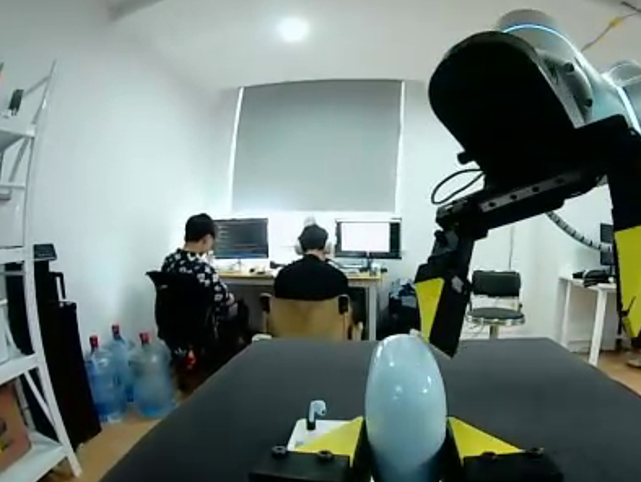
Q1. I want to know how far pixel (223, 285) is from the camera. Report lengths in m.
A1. 2.03m

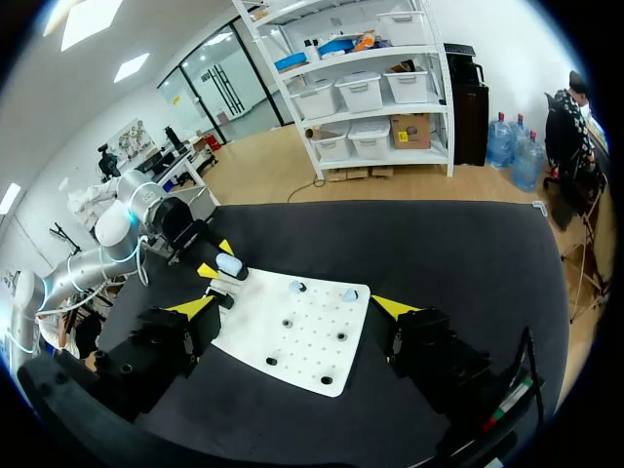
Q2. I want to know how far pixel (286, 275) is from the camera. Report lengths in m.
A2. 0.33m

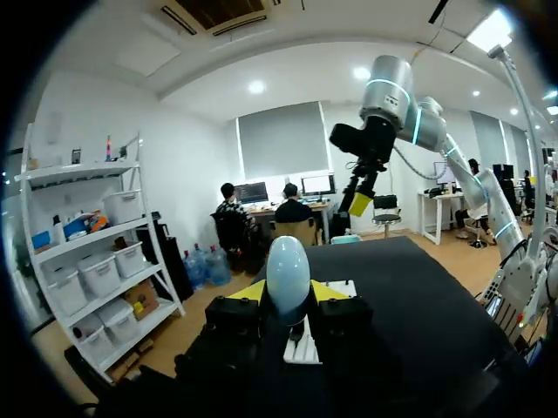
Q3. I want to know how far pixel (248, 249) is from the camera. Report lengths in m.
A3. 2.29m

